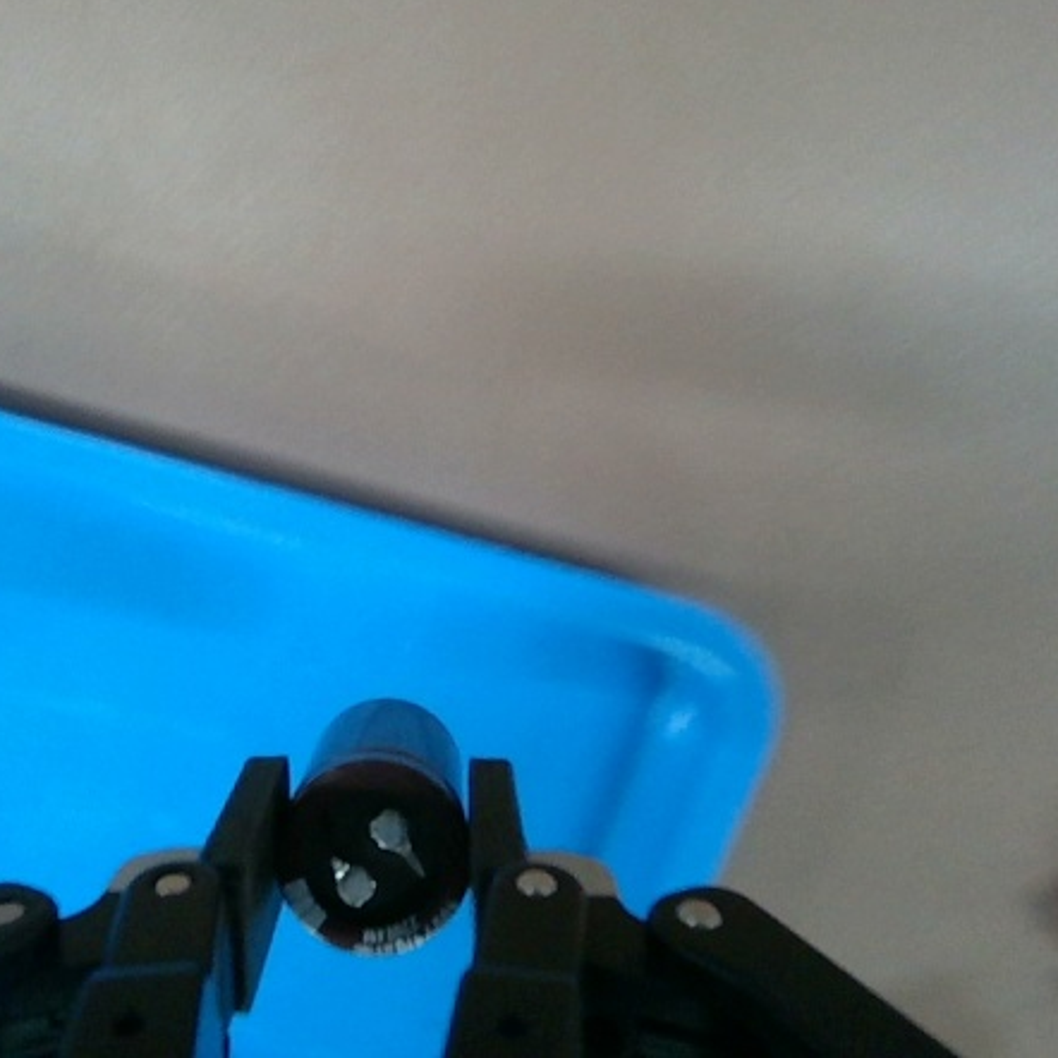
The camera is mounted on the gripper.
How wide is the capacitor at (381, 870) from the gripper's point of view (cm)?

~2.8cm

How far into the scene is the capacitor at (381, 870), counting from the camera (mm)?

~141mm

